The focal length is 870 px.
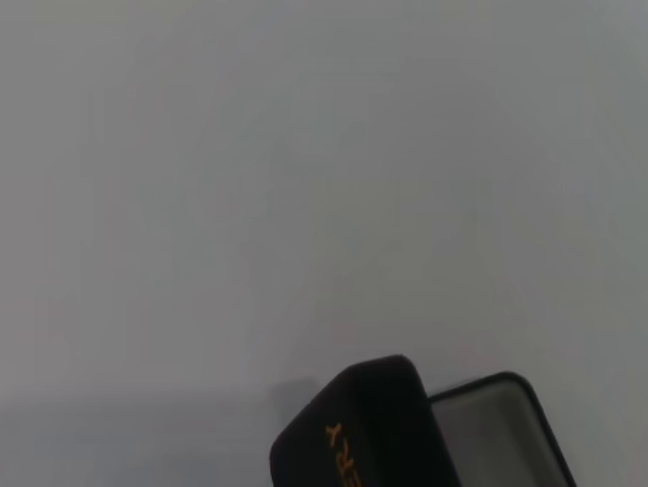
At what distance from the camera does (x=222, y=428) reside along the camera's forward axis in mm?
296

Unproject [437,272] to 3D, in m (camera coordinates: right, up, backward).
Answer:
(0.041, -0.011, -0.321)

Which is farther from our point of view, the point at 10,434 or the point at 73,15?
the point at 73,15

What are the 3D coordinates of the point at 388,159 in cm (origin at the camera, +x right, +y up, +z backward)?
(2.5, 3.3, -34.0)

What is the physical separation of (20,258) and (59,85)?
0.256 ft

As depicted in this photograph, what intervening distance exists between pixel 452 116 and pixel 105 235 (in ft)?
0.469

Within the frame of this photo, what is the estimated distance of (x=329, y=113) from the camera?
13.73 inches

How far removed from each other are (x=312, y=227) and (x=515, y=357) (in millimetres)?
88

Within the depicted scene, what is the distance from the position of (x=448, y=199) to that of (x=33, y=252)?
158 millimetres

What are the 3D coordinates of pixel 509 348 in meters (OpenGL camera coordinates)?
(0.065, -0.037, -0.308)

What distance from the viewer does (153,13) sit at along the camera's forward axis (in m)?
0.371

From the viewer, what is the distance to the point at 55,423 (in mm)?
297

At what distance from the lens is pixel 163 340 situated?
30.9cm

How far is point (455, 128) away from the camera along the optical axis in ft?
1.131

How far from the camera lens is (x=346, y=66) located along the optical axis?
0.357 metres

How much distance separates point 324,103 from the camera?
35.1cm

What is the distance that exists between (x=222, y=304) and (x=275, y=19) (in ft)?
0.422

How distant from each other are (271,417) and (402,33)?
168mm

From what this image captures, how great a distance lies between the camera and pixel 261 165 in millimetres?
340

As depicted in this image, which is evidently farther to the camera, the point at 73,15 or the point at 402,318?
the point at 73,15
